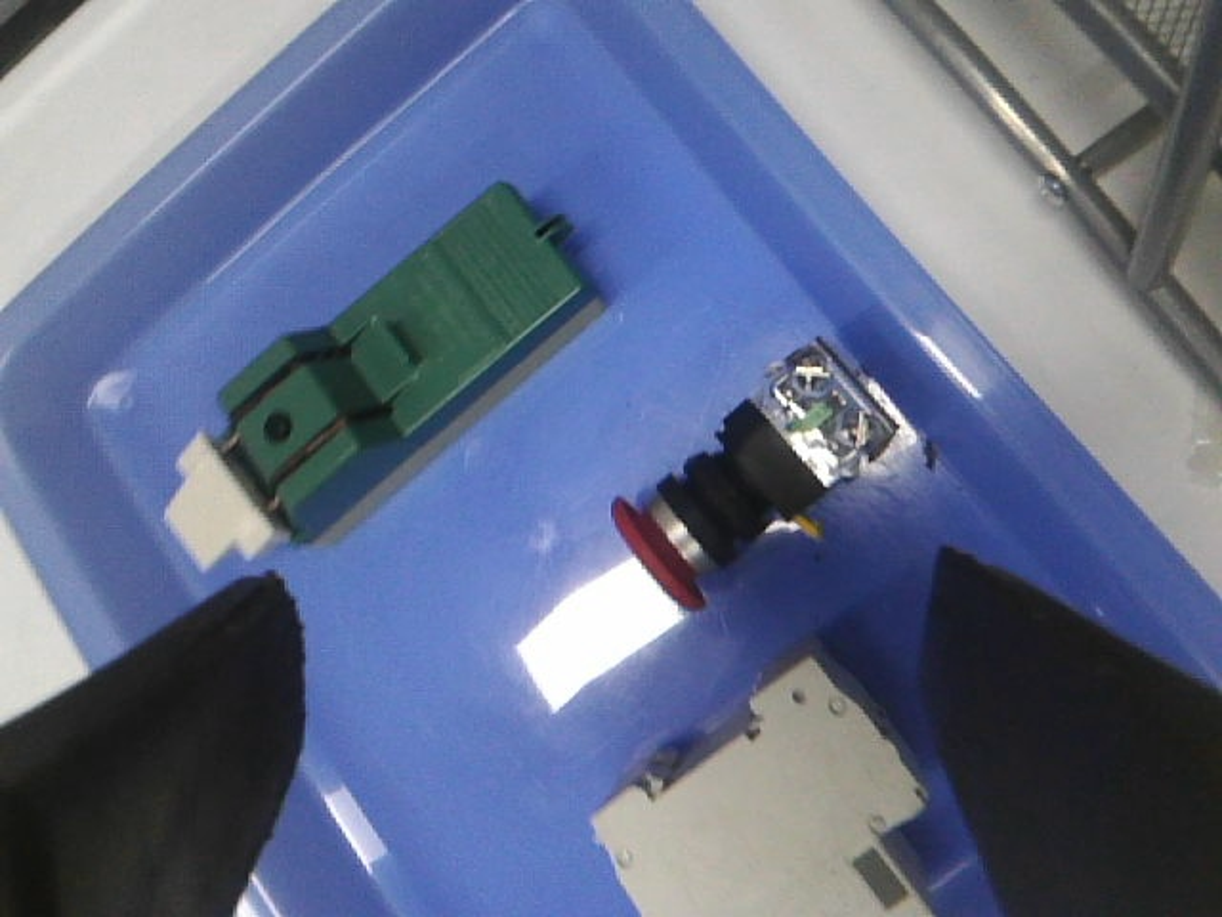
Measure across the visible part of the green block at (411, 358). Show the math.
True span: about 4.7 cm
Edges: (362, 296), (461, 420)
Span in pixels = sqrt((461 - 362)^2 + (420 - 296)^2) = 159 px
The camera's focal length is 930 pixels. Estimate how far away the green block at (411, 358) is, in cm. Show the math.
Depth = focal length * true span / span in pixels = 930 * 4.7 / 159 = 27.5 cm
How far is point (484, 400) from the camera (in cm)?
29.0
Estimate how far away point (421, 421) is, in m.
0.274
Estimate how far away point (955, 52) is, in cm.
26.3
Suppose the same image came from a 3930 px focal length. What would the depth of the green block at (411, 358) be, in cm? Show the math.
Depth = focal length * true span / span in pixels = 3930 * 4.7 / 159 = 116.2 cm
